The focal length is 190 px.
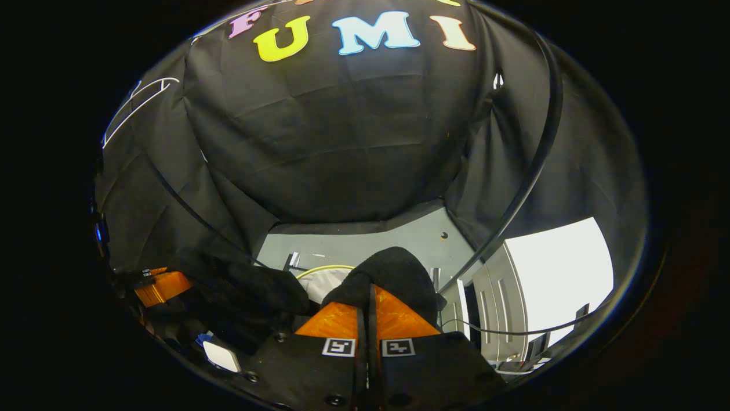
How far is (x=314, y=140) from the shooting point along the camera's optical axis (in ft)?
2.429

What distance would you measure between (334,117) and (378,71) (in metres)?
0.286

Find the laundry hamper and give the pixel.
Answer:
[322, 269]

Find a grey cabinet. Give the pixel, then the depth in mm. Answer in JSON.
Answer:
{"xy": [493, 298], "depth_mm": 304}

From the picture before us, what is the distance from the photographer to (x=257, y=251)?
1144mm

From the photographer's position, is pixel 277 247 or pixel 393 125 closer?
pixel 393 125

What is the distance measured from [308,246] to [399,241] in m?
0.573

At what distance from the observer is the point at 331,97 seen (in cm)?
60.8

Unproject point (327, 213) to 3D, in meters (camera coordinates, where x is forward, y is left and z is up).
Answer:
(1.092, 0.226, -0.057)

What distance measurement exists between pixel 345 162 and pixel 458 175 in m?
0.636

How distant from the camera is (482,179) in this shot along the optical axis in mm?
793

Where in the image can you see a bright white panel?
[563, 269]

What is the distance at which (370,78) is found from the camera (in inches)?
21.91

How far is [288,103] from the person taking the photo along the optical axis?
0.605m

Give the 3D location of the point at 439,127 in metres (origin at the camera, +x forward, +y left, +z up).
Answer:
(0.711, -0.327, 0.395)

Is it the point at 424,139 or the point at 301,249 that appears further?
the point at 301,249

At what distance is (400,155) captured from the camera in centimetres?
82.2

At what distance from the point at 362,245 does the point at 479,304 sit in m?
0.779

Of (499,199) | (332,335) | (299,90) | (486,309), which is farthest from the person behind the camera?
(499,199)

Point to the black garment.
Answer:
(394,271)

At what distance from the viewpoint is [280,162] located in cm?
80.8
